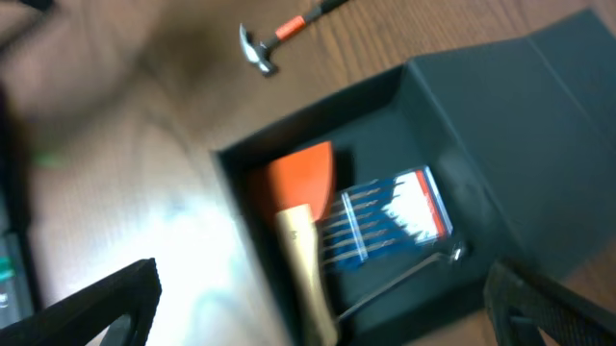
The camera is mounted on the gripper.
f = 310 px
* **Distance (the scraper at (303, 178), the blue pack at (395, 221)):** 0.097 meters
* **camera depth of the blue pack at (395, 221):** 0.300 meters
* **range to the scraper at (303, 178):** 0.293 meters
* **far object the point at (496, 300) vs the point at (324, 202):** the point at (324, 202)
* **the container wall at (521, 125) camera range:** 0.275 meters
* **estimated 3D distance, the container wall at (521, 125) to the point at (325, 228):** 0.198 meters
